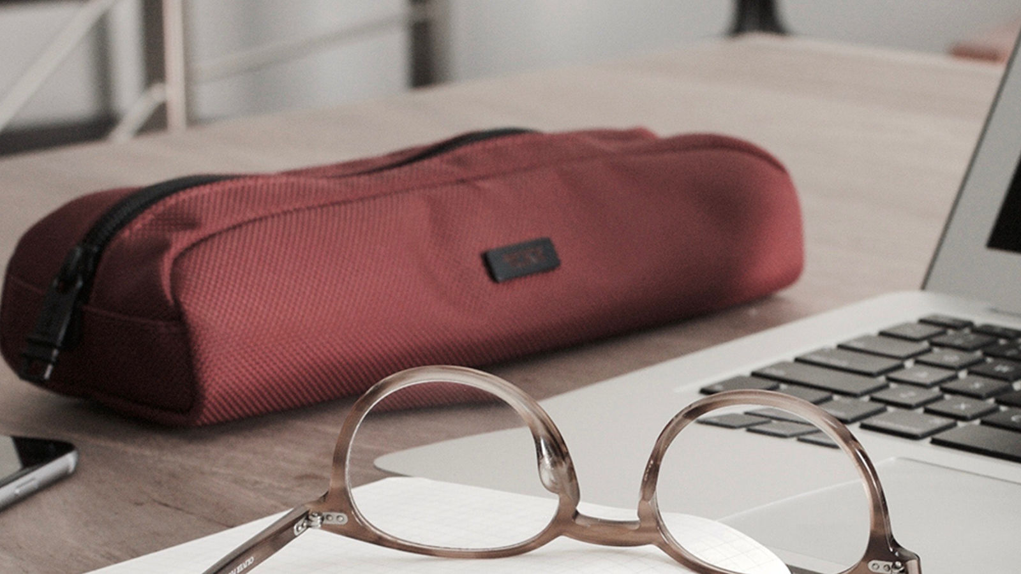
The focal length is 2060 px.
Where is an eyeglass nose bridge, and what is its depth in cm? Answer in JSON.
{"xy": [612, 531], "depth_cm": 43.2}
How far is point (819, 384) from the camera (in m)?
0.556
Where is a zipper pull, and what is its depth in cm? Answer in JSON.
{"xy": [57, 315], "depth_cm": 55.5}
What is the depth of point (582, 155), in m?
0.651
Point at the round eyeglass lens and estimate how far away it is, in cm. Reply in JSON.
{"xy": [449, 484], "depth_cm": 47.5}
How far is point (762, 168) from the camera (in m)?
0.678
